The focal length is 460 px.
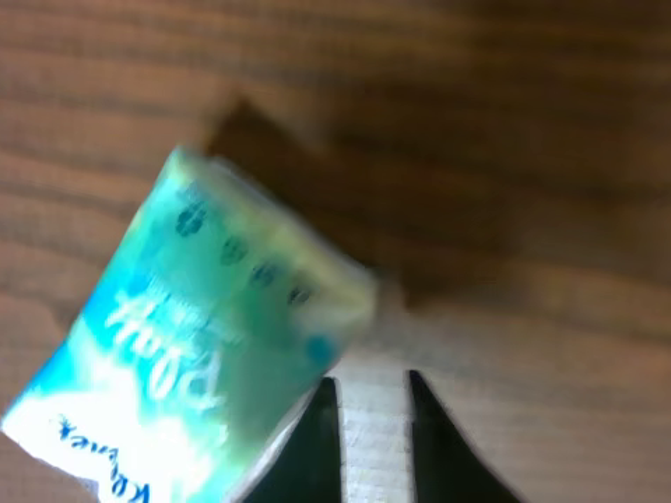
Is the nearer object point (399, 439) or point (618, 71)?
point (618, 71)

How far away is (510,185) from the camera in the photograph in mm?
108

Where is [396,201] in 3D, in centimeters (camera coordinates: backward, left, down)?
(-11.1, -1.5, -1.2)

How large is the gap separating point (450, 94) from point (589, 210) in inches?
1.74

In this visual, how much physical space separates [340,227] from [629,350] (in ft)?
0.267

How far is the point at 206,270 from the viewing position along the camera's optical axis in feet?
0.283

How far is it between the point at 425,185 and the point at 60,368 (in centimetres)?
8.8

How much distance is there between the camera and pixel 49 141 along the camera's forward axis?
0.381 feet

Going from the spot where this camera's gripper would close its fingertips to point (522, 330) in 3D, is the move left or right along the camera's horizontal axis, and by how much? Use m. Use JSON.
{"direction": "right", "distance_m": 0.043}

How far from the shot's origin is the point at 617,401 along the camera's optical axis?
0.115 meters

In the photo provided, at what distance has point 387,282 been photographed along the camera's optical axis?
11.5cm

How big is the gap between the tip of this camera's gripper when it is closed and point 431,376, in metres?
0.031

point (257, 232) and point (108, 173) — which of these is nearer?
point (257, 232)

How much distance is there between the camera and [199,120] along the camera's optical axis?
0.112 m

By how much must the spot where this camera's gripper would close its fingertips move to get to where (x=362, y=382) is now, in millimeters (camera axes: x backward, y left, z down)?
(-26, -2, 0)

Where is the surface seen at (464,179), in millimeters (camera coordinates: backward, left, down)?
(-109, -32, -18)

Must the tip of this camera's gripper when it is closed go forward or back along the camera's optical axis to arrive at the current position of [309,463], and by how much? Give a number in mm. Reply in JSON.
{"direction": "back", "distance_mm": 32}

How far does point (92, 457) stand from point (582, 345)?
0.117 m

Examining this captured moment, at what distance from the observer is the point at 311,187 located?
0.369 feet

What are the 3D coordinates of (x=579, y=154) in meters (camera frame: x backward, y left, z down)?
(-0.105, -0.059, -0.023)

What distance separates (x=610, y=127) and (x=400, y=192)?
0.052 m

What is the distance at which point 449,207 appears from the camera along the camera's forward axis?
11.0 cm

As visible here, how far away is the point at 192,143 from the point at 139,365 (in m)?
0.054

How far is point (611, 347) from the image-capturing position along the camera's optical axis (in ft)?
0.370
